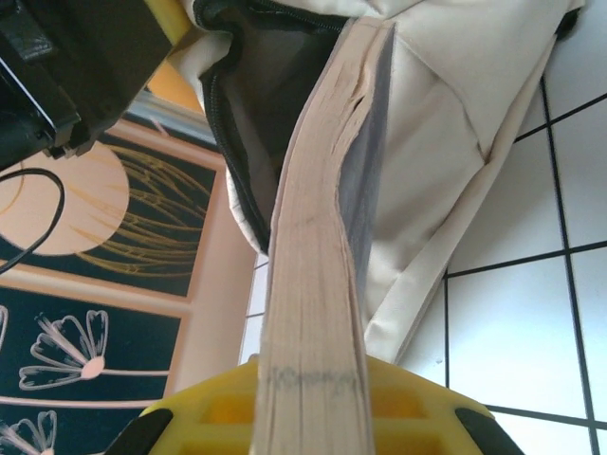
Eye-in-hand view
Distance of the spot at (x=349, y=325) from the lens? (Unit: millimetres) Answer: Approximately 62 mm.
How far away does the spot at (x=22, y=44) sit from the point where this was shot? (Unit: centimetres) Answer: Estimated at 13.0 cm.
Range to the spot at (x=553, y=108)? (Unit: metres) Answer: Looks like 0.276 m.
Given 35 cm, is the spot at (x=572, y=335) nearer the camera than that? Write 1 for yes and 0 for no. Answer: 1
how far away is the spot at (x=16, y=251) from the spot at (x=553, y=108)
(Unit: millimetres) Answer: Around 817 mm, point to point.
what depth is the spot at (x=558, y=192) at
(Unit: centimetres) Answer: 25.5 cm, roughly.
